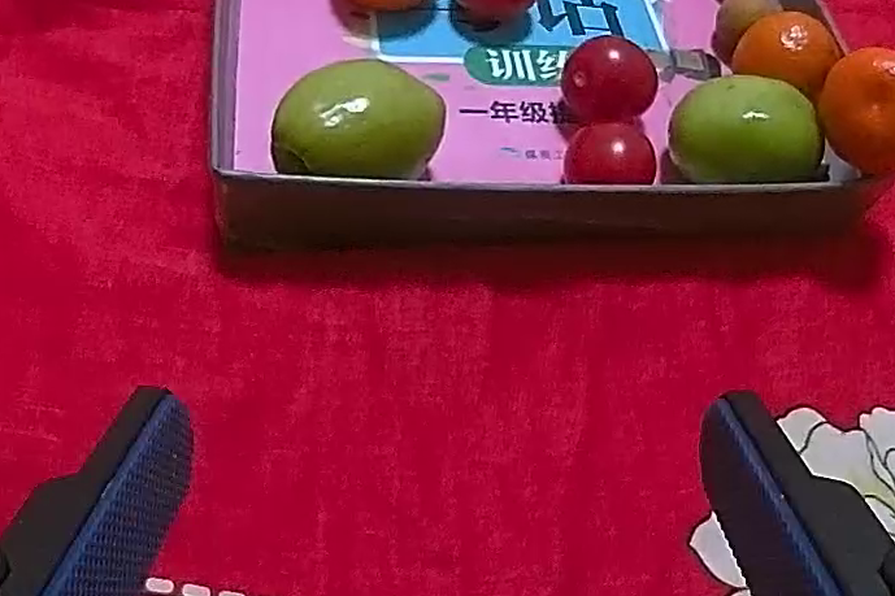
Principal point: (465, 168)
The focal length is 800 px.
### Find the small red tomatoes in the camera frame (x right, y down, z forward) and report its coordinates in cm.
[5.0, -3.6, 25.3]

